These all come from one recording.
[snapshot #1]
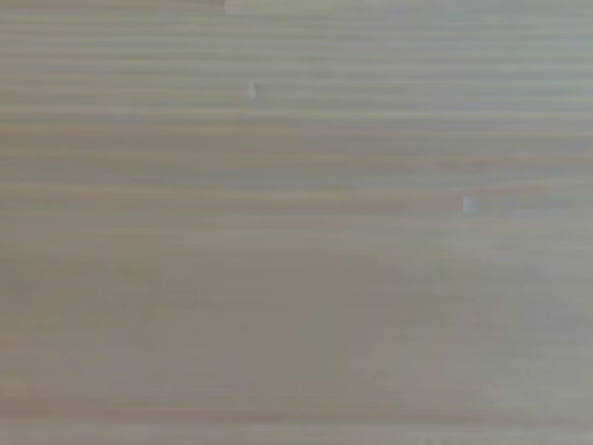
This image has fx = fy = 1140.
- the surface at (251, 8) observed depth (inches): 10.1
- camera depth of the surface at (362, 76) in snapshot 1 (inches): 10.1
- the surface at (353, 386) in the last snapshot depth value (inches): 9.7
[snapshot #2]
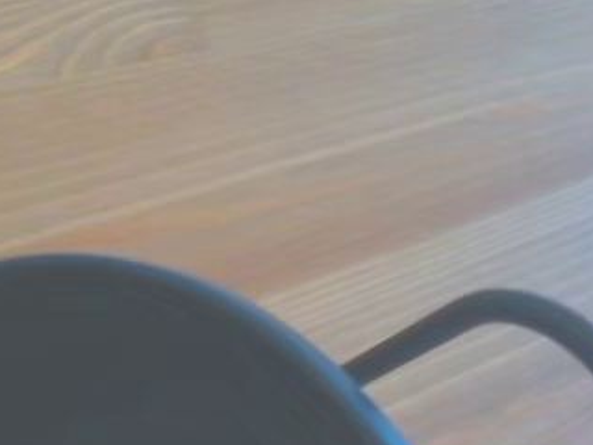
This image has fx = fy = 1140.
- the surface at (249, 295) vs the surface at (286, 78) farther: surface at (286, 78)
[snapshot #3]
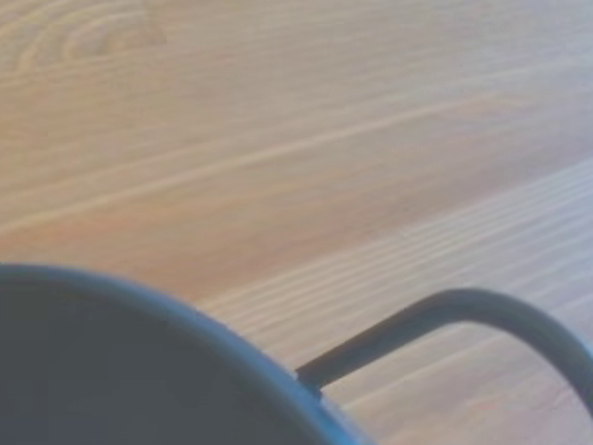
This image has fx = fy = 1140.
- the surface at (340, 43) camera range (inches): 14.9
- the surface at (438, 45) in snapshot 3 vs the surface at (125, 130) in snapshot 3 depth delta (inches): 3.3
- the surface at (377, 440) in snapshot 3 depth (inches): 11.7
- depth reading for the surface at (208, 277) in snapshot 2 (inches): 11.8
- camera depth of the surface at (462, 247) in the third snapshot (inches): 13.8
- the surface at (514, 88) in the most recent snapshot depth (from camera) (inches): 16.0
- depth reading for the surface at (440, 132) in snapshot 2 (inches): 14.5
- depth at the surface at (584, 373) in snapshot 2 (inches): 13.1
